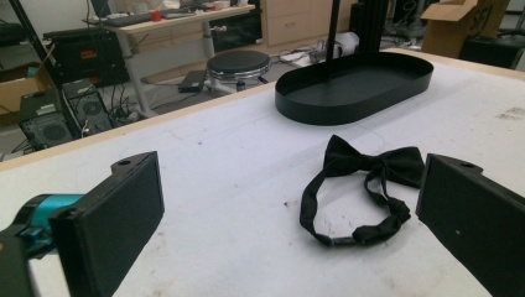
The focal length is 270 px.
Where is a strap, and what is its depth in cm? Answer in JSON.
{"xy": [396, 166], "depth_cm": 26.5}
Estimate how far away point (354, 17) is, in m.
2.935
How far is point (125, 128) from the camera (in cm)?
43.4
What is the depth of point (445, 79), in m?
0.474
